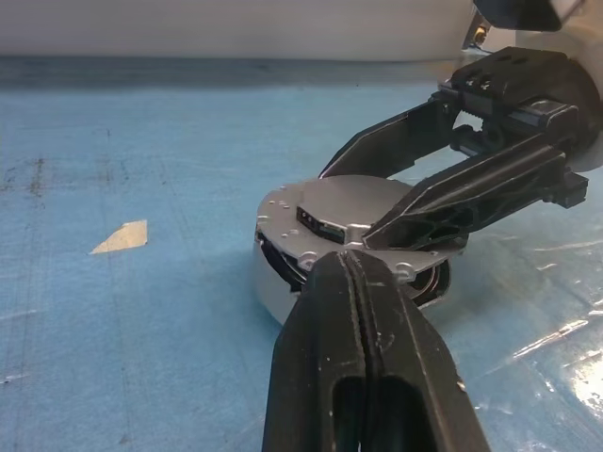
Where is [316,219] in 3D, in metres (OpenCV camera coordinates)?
(0.005, -0.003, 0.149)

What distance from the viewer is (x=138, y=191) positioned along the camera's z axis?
0.266m

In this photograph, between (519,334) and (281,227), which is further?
(519,334)

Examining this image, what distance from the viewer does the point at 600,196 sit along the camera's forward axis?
33.6cm

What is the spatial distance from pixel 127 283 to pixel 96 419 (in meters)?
0.072

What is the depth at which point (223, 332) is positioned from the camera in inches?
6.74

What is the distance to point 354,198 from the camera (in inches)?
6.43

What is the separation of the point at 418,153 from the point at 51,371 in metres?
0.195

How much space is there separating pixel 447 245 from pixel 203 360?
11.2 cm

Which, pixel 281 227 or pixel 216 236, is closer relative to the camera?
pixel 281 227

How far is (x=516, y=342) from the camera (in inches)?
7.15

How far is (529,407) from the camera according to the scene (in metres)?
0.153

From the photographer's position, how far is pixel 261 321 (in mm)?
179

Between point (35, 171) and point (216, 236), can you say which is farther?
point (35, 171)

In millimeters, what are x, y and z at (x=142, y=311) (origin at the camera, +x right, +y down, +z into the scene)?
(-77, 41, 178)

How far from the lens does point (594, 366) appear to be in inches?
6.88

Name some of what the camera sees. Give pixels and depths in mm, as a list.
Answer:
- lid [349,211]: 151 mm
- housing [282,292]: 151 mm

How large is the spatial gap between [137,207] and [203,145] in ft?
0.374
